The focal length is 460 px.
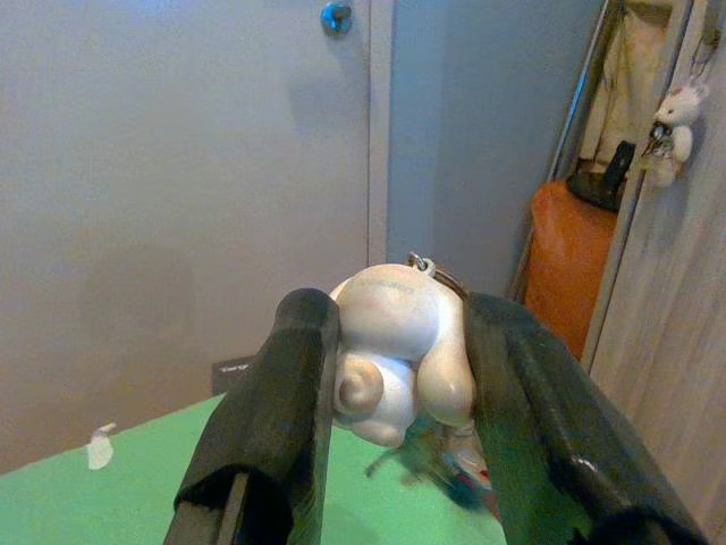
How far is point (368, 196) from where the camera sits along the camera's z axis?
843mm

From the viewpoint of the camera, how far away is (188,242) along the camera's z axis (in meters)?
0.740

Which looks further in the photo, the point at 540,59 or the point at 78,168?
the point at 540,59

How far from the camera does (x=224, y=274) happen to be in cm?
78.8

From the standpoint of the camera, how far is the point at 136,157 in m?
0.657

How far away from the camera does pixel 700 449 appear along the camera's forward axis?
0.623 m

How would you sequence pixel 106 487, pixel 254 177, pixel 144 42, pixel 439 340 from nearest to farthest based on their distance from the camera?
pixel 439 340
pixel 106 487
pixel 144 42
pixel 254 177

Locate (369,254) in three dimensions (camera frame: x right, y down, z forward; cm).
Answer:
(0.2, -3.4, 88.5)

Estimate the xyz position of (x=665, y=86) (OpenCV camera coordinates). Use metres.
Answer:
(0.373, -0.234, 0.578)

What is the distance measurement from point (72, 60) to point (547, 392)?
716 millimetres

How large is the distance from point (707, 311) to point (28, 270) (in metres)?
0.923

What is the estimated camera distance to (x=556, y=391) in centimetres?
6.4

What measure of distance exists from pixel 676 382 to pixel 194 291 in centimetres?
74.2

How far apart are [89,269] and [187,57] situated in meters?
0.344

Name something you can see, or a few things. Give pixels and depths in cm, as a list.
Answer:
- keys (436,472): 38.7 cm
- smooth white charm (397,346): 9.4 cm

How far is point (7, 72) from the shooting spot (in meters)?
0.562

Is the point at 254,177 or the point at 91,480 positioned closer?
the point at 91,480

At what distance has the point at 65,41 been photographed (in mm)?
572
